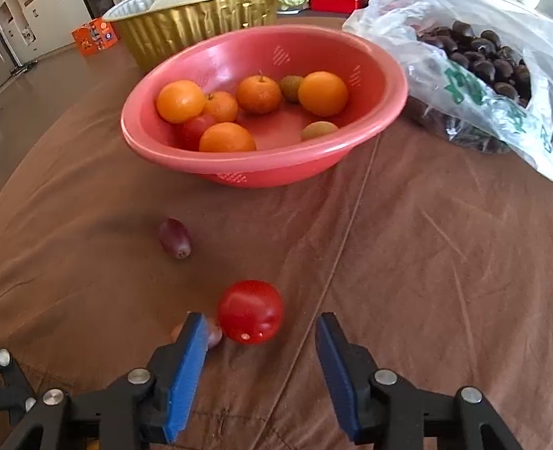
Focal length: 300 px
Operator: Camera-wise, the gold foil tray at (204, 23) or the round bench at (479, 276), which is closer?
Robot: The round bench.
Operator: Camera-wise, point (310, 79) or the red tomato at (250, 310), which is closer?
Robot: The red tomato at (250, 310).
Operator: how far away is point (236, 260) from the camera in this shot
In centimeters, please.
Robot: Around 16.9 cm.
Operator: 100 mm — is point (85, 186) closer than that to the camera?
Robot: No.
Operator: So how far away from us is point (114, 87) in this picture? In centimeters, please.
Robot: Around 34.4 cm.
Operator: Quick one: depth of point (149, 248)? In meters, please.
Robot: Around 0.181 m.
